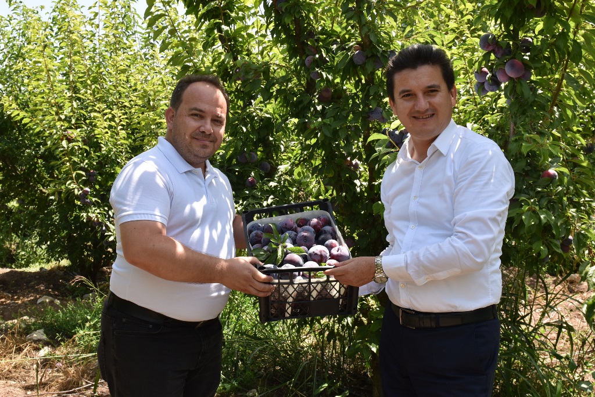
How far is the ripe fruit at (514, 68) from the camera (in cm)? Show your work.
Edges: (514, 58), (514, 78)
True size ~ 6.5 cm
Size in the image = 78 - 58 = 20 px
Focal length ~ 600 px
Depth = focal length * true size / size in the image = 600 * 6.5 / 20 = 195.0 cm
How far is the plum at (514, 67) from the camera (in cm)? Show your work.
Edges: (514, 58), (514, 78)
True size ~ 6.5 cm
Size in the image = 78 - 58 = 20 px
Depth = focal length * true size / size in the image = 600 * 6.5 / 20 = 195.0 cm
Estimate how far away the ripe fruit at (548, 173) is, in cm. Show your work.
Edges: (541, 174), (558, 176)
True size ~ 5.3 cm
Size in the image = sqrt((558 - 541)**2 + (176 - 174)**2) = 17 px
Depth = focal length * true size / size in the image = 600 * 5.3 / 17 = 187.1 cm
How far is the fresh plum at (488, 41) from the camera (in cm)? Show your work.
Edges: (488, 33), (488, 51)
True size ~ 6.1 cm
Size in the image = 51 - 33 = 18 px
Depth = focal length * true size / size in the image = 600 * 6.1 / 18 = 203.3 cm
